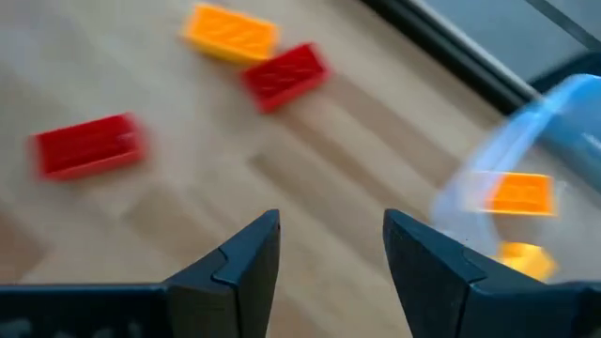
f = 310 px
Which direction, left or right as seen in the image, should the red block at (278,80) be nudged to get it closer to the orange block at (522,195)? Right.
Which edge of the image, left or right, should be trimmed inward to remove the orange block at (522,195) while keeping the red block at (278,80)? Right.
